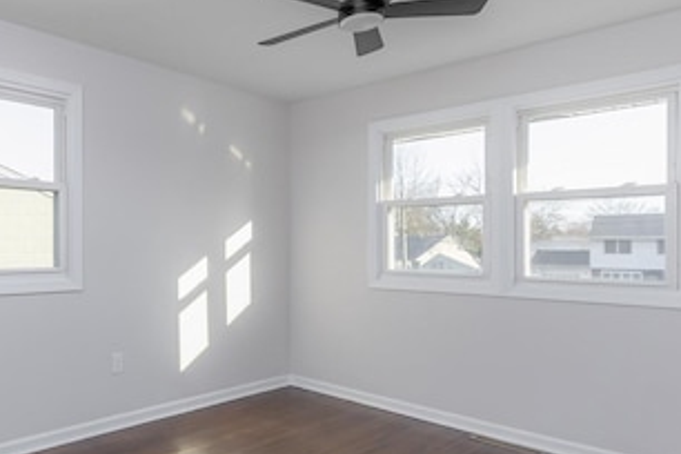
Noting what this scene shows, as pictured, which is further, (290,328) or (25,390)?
(290,328)

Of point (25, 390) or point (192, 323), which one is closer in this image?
point (25, 390)

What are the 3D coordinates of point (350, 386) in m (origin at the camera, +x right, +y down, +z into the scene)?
(0.06, 1.37, 4.94)

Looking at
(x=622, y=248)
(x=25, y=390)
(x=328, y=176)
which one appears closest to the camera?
(x=25, y=390)

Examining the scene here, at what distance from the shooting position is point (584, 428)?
381cm

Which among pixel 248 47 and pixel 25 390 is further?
pixel 248 47

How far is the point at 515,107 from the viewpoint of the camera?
14.1ft

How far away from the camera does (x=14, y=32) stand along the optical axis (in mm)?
3433

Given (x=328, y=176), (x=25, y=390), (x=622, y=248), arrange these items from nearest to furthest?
(x=25, y=390) < (x=622, y=248) < (x=328, y=176)

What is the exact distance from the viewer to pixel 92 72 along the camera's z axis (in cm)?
387

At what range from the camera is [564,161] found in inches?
164

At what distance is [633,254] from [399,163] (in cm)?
182

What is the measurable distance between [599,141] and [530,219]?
59cm

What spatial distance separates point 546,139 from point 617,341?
1.37m

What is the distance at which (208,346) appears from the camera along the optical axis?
4.58 meters

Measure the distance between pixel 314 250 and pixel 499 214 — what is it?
5.41 feet

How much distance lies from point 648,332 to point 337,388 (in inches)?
92.5

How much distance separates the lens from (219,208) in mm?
4769

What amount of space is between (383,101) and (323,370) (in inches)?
90.3

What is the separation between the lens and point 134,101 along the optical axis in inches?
163

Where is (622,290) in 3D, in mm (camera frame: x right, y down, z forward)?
(1606, 411, 3801)

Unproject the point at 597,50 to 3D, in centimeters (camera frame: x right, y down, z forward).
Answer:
(146, -100, 403)

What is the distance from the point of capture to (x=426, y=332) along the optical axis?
4549 mm
